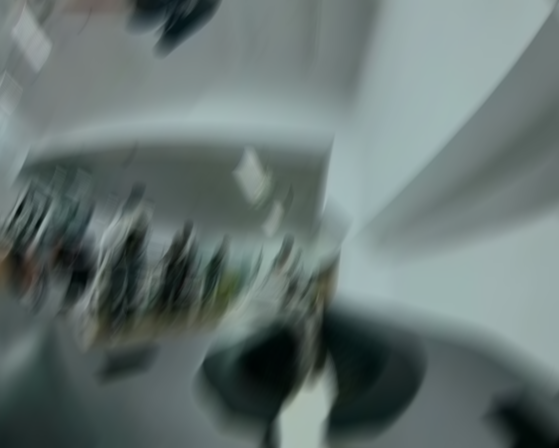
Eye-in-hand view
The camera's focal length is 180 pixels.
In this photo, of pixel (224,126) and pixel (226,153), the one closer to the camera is pixel (224,126).
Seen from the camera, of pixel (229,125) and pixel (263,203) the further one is pixel (263,203).
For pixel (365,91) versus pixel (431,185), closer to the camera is pixel (431,185).
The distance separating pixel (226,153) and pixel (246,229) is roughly 3.35 m.
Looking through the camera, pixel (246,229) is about 6.71 m away.
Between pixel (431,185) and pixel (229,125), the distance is 1.50 m.
